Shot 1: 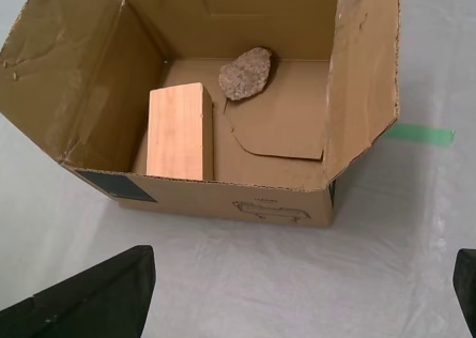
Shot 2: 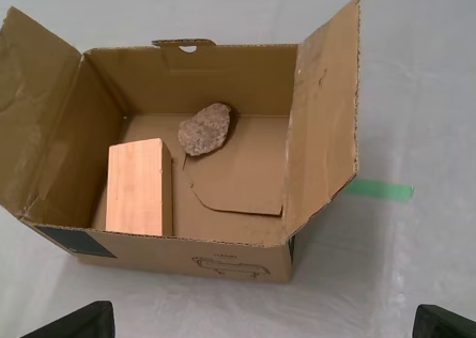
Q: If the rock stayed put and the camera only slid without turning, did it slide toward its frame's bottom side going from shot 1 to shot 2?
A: no
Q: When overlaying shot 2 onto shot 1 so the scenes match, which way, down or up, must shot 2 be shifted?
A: up
